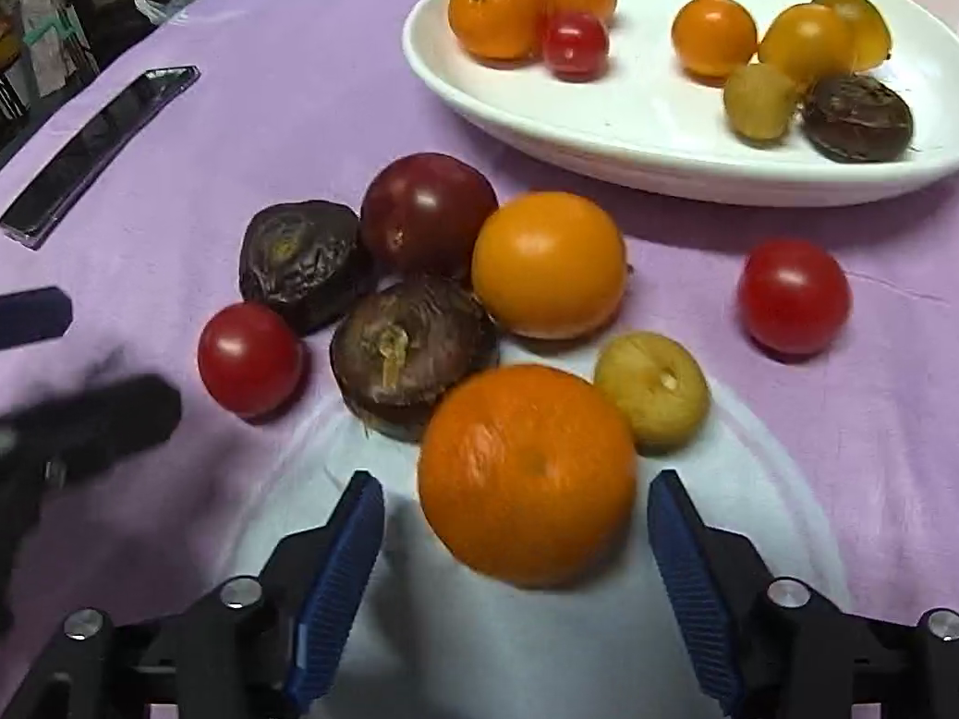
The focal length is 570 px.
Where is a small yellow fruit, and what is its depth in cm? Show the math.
Location: (649, 377)
Edges: (619, 336), (691, 437)
Size in pixels = sqrt((691 - 619)**2 + (437 - 336)**2) = 124 px
True size ~ 2.7 cm
Distance = focal length * true size / size in pixels = 570 * 2.7 / 124 = 12.4 cm
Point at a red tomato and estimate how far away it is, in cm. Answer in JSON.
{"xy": [793, 286], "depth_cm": 12.7}
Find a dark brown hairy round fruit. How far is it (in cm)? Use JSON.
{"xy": [306, 264], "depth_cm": 15.5}
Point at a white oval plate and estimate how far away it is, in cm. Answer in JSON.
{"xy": [644, 127], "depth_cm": 19.0}
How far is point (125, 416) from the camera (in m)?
0.101
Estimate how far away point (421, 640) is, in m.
0.111
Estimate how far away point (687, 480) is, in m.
0.125
